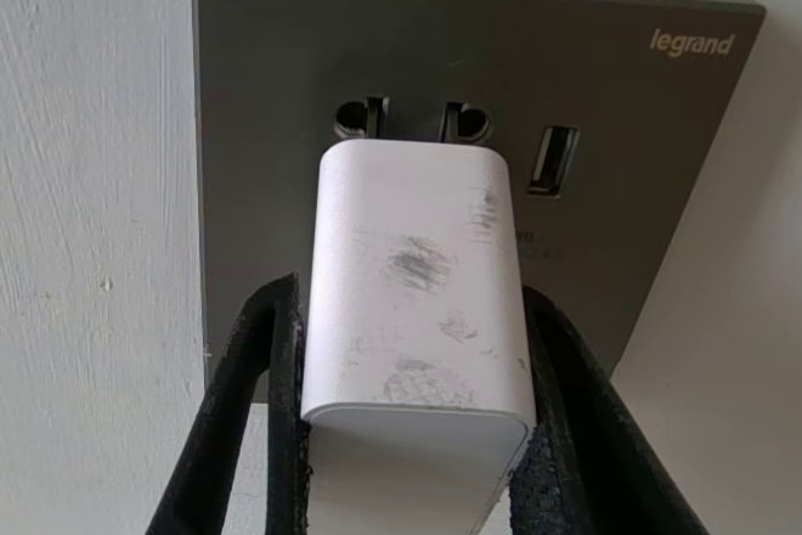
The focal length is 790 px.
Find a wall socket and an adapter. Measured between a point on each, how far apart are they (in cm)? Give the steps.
Wall socket: pixel (475, 75), depth ≈ 12.6 cm
Adapter: pixel (416, 292), depth ≈ 10.8 cm
Difference across the image ≈ 3.8 cm
Depth difference = 12.6 − 10.8 = 1.8 cm
Straight-line distance = √(difference across the image² + depth difference²) = √(3.8² + 1.8²) = 4.2 cm
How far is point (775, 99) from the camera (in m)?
0.138
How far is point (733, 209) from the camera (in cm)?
15.3
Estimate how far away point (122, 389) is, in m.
0.183
